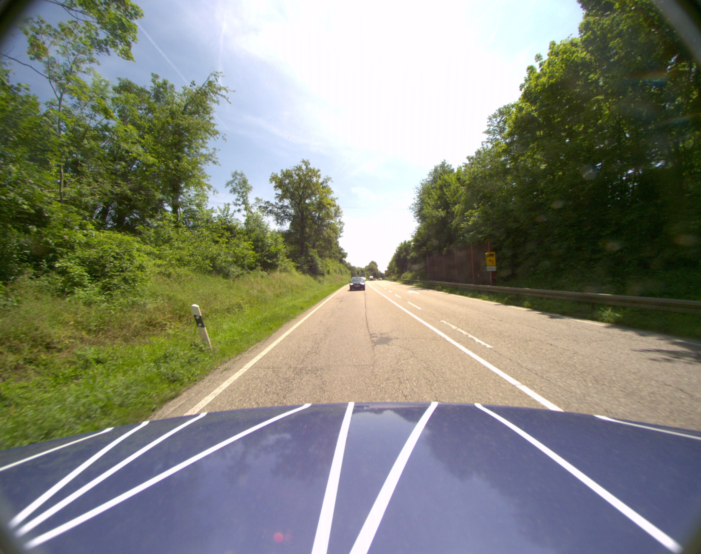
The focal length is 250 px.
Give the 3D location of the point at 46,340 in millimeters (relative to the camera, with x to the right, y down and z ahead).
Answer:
(-5642, 1124, 4550)

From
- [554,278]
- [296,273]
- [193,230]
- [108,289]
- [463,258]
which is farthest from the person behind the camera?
[296,273]

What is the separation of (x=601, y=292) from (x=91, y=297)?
646 inches

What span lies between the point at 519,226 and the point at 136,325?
808 inches

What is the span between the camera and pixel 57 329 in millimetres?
4944

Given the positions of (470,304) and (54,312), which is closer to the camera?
(54,312)

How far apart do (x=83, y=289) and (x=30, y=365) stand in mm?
2625

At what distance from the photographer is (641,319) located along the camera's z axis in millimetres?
6982

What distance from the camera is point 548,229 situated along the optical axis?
48.1 feet

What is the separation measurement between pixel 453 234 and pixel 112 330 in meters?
31.6

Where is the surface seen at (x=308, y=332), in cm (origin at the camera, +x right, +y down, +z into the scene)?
(-133, 162, 752)

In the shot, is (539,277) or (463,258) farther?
(463,258)

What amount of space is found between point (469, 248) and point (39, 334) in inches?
934

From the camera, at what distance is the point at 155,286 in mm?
8400

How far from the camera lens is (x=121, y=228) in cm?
1628

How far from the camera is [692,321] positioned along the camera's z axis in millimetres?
6704

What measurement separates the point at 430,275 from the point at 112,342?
35.2m

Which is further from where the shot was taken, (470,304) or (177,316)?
(470,304)

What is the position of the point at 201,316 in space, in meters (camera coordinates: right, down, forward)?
(-5.36, 1.32, 8.78)

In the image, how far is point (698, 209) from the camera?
818cm

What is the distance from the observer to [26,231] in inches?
205

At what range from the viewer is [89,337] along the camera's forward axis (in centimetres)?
529

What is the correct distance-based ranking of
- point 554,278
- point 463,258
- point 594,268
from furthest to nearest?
point 463,258 → point 554,278 → point 594,268
